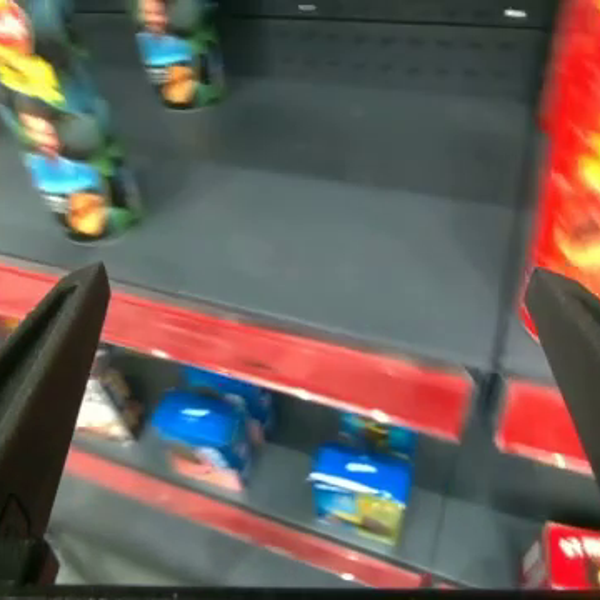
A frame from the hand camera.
the dark blue cracker box located at (197,424) how wide 129 millimetres
